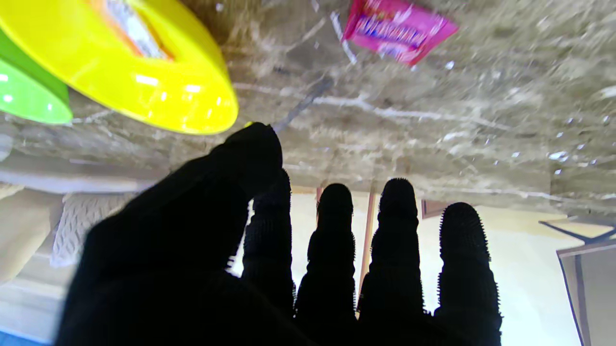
How far away does the point at (11, 82) sit from the point where this was shot? Answer in m. Answer in JSON. -> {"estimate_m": 0.251}
What distance is the point at (329, 92) from the camera at? Answer in m. Answer in JSON. -> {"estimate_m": 0.239}
What's the camera's distance to the point at (319, 169)? Answer in m. Answer in JSON. -> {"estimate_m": 0.415}
Compute the depth of the point at (552, 293) in camera coordinates. Answer in m. Answer in JSON. -> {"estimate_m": 0.383}
what depth is the point at (370, 67) at
Answer in m. Answer in JSON. -> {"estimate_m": 0.202}
Identify whichever of the point at (545, 68) and the point at (103, 129) lies farther from the camera. Answer in JSON. -> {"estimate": "point at (103, 129)"}
